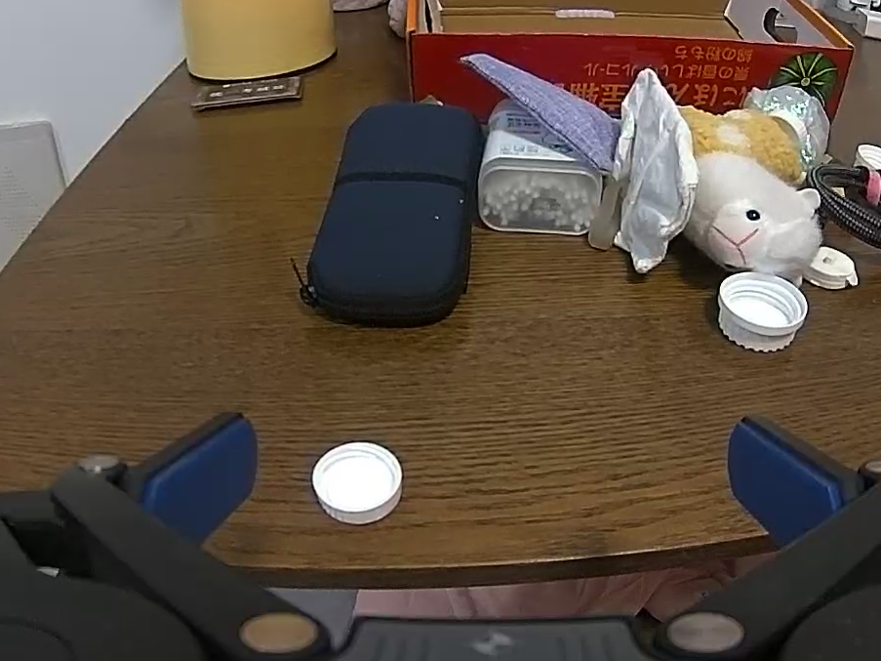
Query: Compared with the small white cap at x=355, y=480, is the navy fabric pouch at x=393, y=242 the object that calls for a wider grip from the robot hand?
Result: Yes.
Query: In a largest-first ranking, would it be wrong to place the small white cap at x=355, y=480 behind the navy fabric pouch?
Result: No.
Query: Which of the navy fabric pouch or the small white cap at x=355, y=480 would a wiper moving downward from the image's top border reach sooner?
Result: The navy fabric pouch.
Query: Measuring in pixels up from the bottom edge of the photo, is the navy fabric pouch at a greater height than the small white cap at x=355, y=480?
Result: Yes.
